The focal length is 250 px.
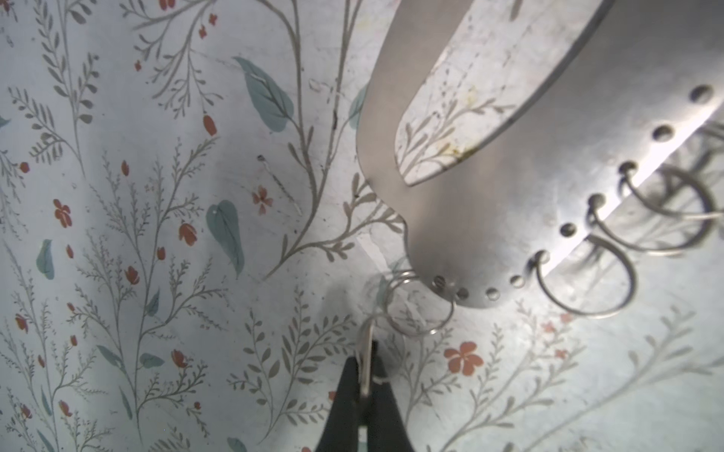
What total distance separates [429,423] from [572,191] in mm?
101

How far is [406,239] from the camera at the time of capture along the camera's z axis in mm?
95

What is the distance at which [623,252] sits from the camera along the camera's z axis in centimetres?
7.6

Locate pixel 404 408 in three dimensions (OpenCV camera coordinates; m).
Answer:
(0.019, 0.075, 0.112)

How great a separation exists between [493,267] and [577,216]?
2.8cm

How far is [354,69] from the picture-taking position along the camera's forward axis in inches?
3.47

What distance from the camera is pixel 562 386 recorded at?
3.54 inches

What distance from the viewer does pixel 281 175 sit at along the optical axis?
105 millimetres

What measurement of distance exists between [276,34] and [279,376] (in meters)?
0.14

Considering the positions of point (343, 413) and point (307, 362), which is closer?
point (343, 413)

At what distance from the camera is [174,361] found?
0.15 m

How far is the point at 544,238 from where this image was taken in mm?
81

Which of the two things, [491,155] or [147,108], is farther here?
[147,108]

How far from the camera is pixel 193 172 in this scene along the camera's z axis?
0.390ft

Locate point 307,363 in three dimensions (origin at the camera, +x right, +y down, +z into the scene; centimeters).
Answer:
(-2.7, 6.2, 12.3)

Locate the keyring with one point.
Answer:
[538, 263]

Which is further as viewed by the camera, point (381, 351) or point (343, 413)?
point (381, 351)

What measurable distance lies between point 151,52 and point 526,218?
0.537ft
